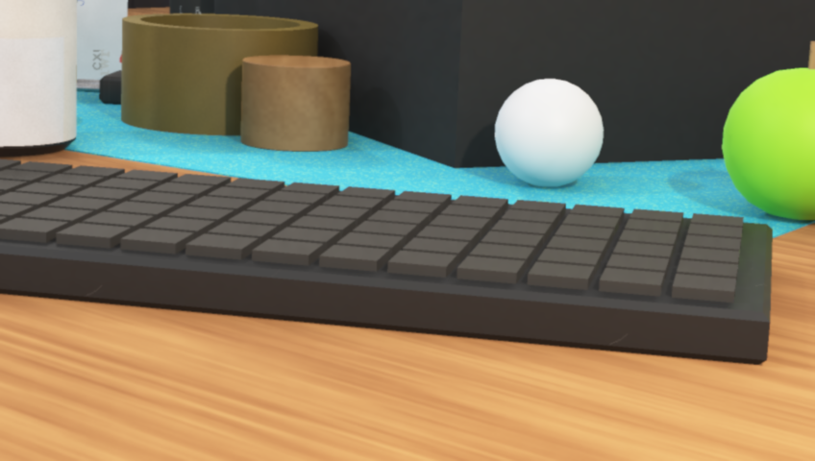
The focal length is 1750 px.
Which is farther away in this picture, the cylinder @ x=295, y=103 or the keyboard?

the cylinder

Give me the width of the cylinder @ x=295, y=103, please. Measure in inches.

1.9 inches

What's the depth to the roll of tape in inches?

31.2 inches

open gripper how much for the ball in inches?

1.6 inches

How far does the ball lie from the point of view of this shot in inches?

26.6 inches

